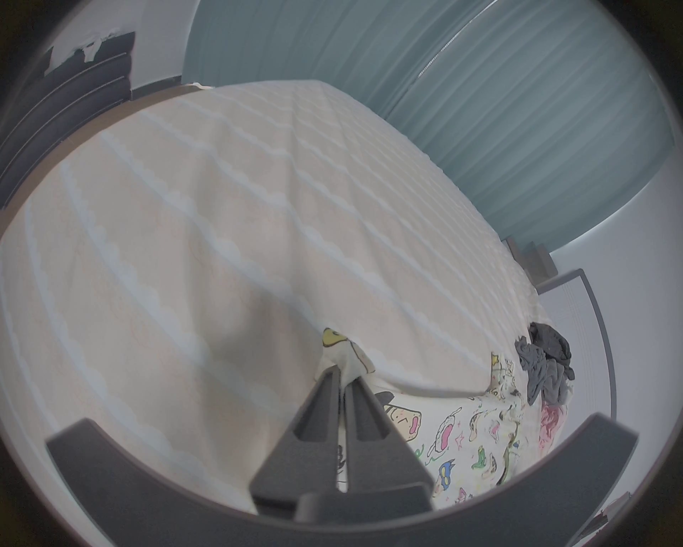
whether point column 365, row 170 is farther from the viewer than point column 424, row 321 Yes
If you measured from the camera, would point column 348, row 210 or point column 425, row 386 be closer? Point column 425, row 386
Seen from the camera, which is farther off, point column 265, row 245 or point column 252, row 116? Point column 252, row 116
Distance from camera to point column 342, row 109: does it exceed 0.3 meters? Yes
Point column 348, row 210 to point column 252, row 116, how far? Roughly 0.251 meters
